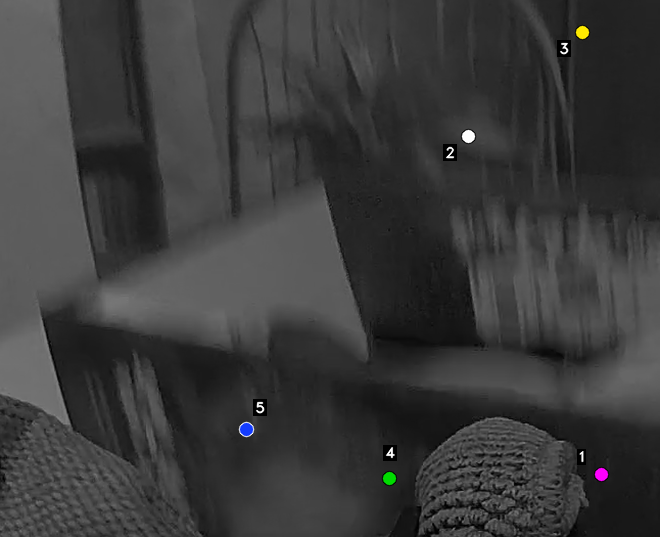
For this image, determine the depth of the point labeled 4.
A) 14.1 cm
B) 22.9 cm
B)
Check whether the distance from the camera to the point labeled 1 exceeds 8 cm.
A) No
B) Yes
B)
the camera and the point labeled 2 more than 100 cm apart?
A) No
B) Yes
A)
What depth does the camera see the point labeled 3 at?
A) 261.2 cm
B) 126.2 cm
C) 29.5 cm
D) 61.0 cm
D)
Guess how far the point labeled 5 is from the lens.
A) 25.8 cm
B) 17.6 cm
A)
